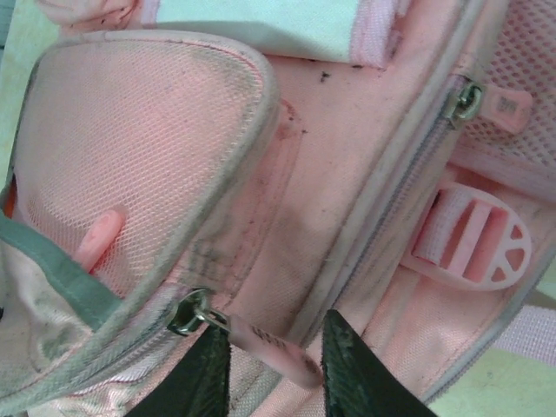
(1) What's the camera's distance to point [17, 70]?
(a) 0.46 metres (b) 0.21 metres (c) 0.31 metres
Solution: a
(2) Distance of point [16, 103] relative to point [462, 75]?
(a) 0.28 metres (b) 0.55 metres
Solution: b
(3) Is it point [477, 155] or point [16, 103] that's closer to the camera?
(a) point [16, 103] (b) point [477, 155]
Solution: b
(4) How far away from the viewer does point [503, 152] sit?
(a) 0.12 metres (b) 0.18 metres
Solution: a
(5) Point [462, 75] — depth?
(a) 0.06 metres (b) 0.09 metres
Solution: b
